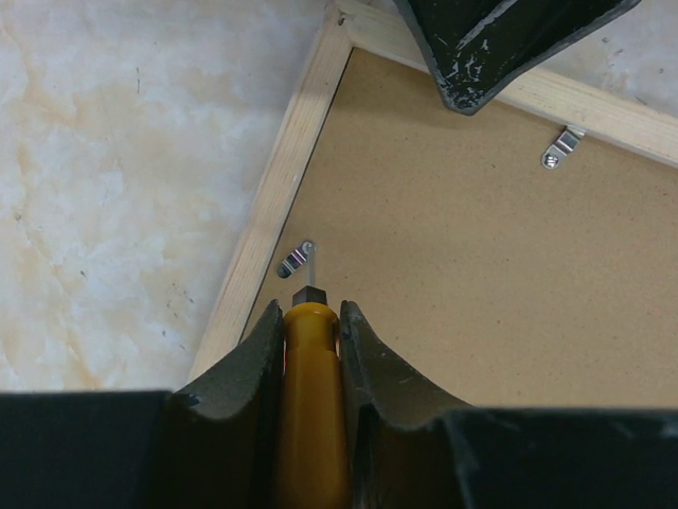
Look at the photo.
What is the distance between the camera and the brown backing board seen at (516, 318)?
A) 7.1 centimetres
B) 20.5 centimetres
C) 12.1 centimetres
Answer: B)
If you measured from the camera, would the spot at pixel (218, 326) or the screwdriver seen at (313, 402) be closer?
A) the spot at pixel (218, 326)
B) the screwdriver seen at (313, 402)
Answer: B)
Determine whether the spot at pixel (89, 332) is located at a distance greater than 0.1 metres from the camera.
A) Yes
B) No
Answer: A)
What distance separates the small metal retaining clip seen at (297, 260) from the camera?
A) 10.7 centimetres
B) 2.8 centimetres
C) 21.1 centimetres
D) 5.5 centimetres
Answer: C)
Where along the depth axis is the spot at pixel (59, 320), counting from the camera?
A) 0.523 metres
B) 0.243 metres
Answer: B)
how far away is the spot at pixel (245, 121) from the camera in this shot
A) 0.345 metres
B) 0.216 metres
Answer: B)
